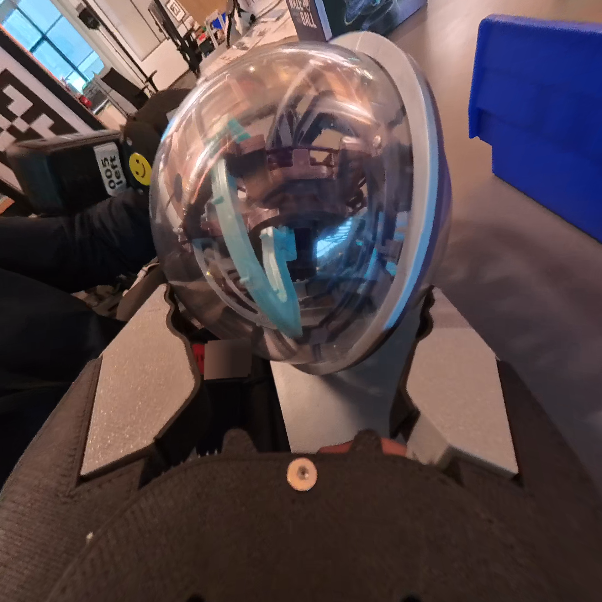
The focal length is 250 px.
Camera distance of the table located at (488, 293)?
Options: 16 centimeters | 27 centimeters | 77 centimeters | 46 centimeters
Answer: 16 centimeters
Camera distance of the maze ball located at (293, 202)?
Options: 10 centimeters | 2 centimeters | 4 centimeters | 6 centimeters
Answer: 10 centimeters
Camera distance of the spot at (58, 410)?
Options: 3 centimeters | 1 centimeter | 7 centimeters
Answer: 7 centimeters
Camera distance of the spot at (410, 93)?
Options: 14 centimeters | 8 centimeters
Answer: 8 centimeters
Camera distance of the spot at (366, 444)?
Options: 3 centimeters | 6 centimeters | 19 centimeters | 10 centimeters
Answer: 6 centimeters
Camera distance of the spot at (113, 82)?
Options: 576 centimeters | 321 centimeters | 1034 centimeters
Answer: 321 centimeters
